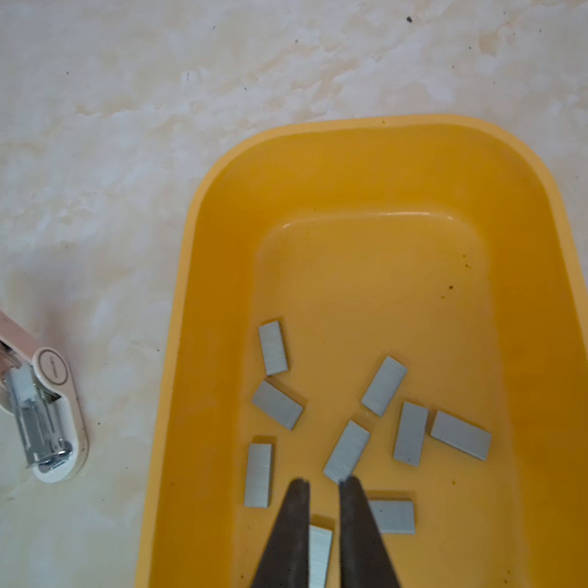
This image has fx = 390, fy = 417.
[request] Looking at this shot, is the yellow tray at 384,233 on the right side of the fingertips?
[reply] yep
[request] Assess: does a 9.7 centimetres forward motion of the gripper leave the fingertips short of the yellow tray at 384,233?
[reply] yep
